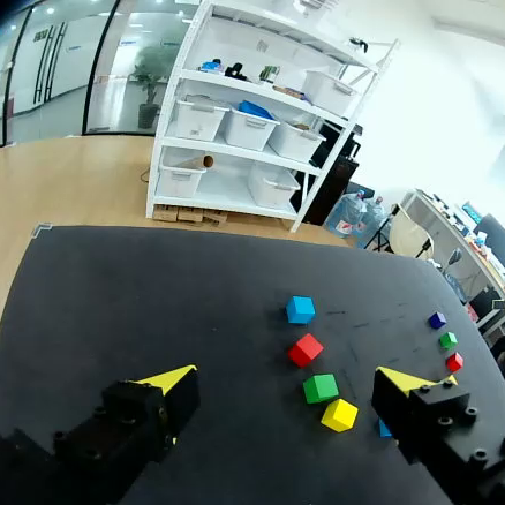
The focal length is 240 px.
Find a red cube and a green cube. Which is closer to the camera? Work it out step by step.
Red cube: pixel (306, 348), depth ≈ 30.3 cm
Green cube: pixel (322, 389), depth ≈ 27.1 cm
Compare the depths: 27.1 < 30.3
Closer to the camera: green cube
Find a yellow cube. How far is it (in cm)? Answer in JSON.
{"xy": [339, 415], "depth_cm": 25.3}
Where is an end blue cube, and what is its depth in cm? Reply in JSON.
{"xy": [301, 310], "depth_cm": 34.7}
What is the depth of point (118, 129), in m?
2.02
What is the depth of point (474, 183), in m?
2.22
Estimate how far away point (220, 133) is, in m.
1.28
